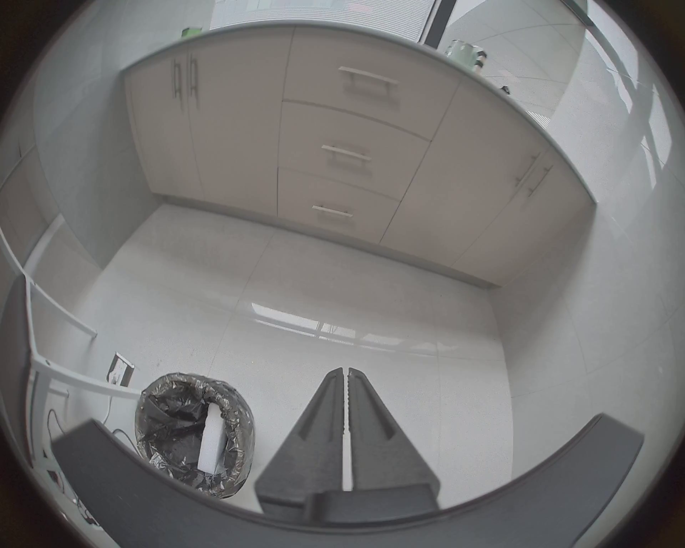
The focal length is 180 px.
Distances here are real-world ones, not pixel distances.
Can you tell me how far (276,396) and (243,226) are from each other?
747 mm

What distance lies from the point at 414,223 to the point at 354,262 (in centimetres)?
31.7

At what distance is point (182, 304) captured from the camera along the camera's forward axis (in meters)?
0.54

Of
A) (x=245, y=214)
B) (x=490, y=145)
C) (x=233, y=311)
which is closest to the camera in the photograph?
(x=490, y=145)

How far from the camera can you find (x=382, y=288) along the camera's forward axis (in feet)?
2.62

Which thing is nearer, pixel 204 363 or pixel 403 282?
pixel 204 363

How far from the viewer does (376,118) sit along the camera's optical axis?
16.30 inches

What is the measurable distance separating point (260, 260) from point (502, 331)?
127.2 cm

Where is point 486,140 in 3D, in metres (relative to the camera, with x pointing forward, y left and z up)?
(0.379, -0.425, 0.393)

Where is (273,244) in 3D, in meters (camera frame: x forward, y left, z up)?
(0.801, 0.311, 0.135)

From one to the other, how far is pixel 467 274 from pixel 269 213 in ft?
3.45

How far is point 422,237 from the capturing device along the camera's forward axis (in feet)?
2.34

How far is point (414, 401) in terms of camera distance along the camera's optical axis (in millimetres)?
539

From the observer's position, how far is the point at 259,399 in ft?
1.48

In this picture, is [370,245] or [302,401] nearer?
[302,401]

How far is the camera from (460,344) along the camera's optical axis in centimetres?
71.6

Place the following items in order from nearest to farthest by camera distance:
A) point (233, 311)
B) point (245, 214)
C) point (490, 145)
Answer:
point (490, 145), point (233, 311), point (245, 214)

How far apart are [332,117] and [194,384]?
705 millimetres

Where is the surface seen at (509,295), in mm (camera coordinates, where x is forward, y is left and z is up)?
(797, -918, -118)

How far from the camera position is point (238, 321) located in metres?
0.57

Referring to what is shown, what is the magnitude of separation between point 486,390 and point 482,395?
39 millimetres

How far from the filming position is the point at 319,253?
2.733 ft

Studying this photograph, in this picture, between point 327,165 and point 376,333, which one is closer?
point 327,165
